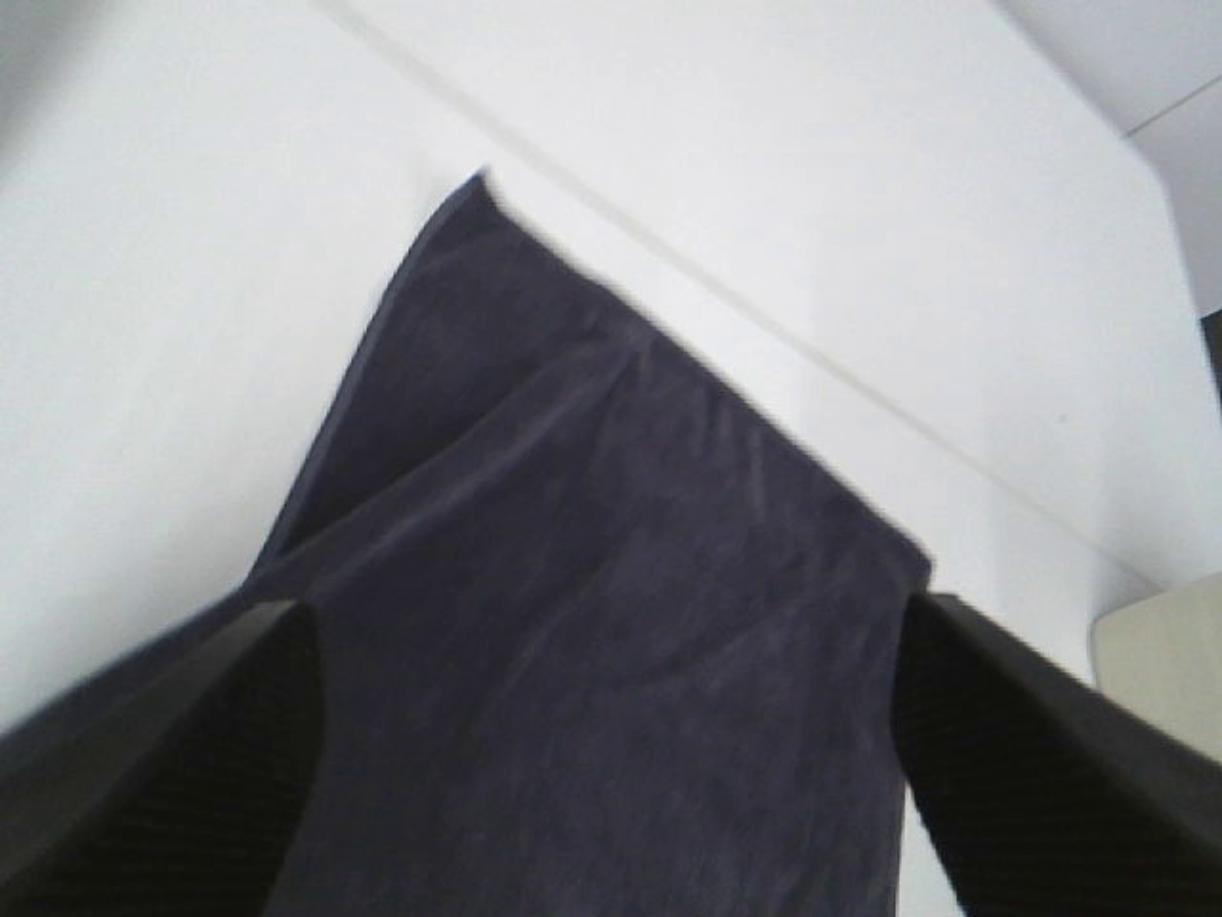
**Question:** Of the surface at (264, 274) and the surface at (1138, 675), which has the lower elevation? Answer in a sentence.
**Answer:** Of the surface at (264, 274) and the surface at (1138, 675), the surface at (264, 274) is lower.

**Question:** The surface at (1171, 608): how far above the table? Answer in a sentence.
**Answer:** The surface at (1171, 608) is 54 millimeters above the table.

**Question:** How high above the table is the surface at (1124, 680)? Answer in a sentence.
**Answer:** Relative to the table, the height of the surface at (1124, 680) is 18 millimeters.

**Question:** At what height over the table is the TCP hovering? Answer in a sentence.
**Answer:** The tool tip's height over the table is 203 millimeters.

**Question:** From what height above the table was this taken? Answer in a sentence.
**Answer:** The camera is 302 millimeters above the table.

